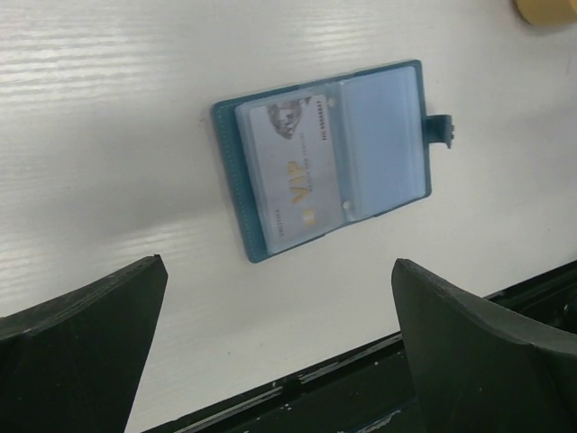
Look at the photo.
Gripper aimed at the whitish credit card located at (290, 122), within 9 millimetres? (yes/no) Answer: no
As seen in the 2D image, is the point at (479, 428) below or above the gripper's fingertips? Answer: below
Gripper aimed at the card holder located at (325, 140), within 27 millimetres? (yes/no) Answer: no
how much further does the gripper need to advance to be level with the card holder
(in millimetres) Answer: roughly 119 millimetres
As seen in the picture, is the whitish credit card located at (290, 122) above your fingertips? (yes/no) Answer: yes
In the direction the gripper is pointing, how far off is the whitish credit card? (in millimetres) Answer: roughly 116 millimetres
